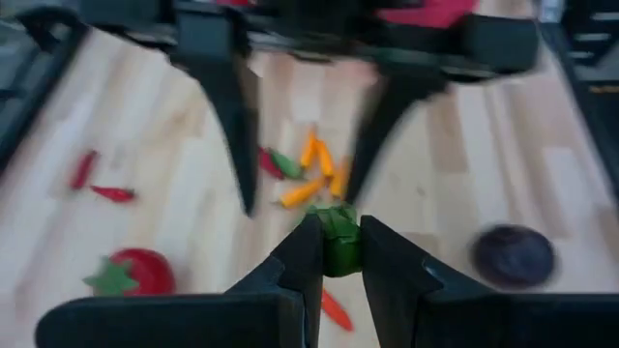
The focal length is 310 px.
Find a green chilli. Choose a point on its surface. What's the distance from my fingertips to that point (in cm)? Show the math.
Where the fingertips would meet: pixel (341, 232), depth ≈ 11.0 cm
Green chilli: pixel (338, 237), depth ≈ 10.4 cm
Forward = object depth − fingertip depth = 10.4 − 11.0 = -0.6 cm
Right of the fingertips ≈ -0.2 cm
Down from the fingertips ≈ 0.1 cm
Straight-line distance = √(forward² + right² + down²) = √((-0.6)² + (-0.2)² + 0.1²) = 0.6 cm
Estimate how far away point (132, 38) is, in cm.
13.9
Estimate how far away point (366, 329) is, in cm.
28.8
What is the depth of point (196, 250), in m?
0.34
